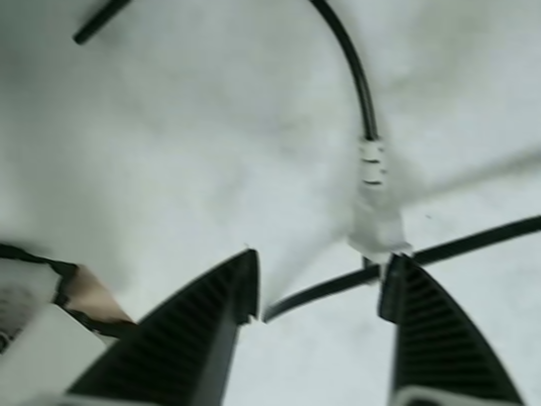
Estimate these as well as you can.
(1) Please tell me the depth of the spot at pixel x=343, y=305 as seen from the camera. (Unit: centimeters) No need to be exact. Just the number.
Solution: 19
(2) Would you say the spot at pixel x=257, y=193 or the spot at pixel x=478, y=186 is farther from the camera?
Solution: spot at pixel x=257, y=193
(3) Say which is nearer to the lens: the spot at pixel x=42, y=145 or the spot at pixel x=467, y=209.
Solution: spot at pixel x=467, y=209
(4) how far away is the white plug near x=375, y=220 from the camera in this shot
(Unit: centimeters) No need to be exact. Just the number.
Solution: 15
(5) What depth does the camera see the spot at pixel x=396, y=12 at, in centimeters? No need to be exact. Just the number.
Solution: 12
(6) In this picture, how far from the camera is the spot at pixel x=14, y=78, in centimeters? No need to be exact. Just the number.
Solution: 16
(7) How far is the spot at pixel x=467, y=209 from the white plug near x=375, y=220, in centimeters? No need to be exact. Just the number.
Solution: 3
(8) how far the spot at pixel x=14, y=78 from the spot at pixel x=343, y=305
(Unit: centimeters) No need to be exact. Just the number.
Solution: 15
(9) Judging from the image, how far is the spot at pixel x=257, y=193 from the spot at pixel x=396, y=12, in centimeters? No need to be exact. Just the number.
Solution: 8
